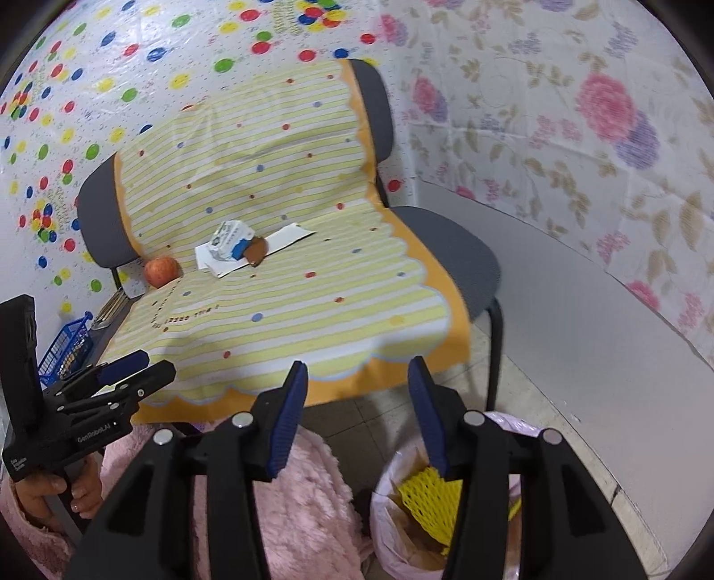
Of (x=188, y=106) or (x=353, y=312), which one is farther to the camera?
(x=188, y=106)

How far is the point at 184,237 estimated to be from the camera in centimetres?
48.9

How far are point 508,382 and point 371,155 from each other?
2.143ft

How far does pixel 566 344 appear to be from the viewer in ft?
1.510

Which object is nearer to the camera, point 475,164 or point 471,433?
point 471,433

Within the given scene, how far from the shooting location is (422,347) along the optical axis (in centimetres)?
25.9

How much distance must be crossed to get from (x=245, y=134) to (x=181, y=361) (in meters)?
0.422

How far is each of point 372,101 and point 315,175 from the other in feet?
0.635

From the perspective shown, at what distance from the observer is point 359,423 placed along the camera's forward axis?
0.661 m

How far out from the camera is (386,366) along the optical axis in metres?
0.257

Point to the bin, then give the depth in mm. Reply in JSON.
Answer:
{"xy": [393, 527], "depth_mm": 263}

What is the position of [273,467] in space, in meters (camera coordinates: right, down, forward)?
(-0.023, 0.046, 0.063)

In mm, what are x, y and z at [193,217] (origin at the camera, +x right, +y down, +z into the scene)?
(-331, -167, 470)

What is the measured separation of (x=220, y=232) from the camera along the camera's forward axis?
474 millimetres

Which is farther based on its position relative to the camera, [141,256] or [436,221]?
[141,256]

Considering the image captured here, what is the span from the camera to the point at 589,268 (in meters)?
0.355

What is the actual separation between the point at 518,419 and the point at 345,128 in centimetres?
57.4

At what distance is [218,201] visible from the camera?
47.4 cm
